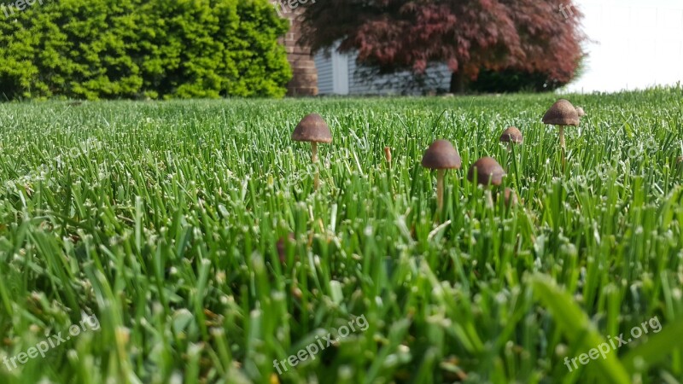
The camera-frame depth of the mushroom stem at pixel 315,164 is 47.3 centimetres.
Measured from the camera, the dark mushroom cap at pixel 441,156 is 38.9 centimetres away.
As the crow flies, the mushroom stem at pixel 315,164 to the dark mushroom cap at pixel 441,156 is 10.7 centimetres.
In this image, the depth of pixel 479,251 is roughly 34.1 centimetres.
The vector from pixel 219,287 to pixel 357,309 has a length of 6.3 centimetres.
